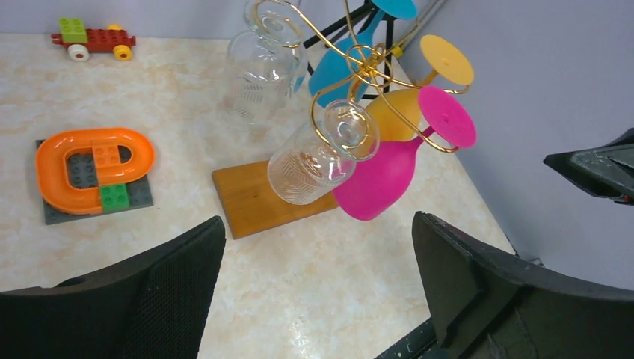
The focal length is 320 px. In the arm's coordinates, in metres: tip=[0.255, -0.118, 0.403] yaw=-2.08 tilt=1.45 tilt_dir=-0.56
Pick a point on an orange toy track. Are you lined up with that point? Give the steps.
Orange toy track: pixel (75, 201)
Where the gripper would land if it went straight down: (208, 329)
Offset right in the image: about -0.203 m
Offset up in the image: about 0.138 m
Image right, in the arm's axes = (cos(yaw), sin(yaw)) = (cos(-2.08), sin(-2.08)) = (-0.487, -0.873)
Image up, in the arm's axes = (-sin(yaw), cos(yaw)) = (0.873, -0.487)
Move = offset right * image right + offset up * image up = -0.203 * (-0.487, -0.873) + 0.138 * (0.873, -0.487) = (0.219, 0.110) m
Goal = tip + move = (0.255, -0.118) + (0.219, 0.110) = (0.474, -0.008) m
Distance to move = sqrt(0.219^2 + 0.110^2) = 0.245 m
Lined up (within 0.02 m)? 0.245 >= 0.02, so no
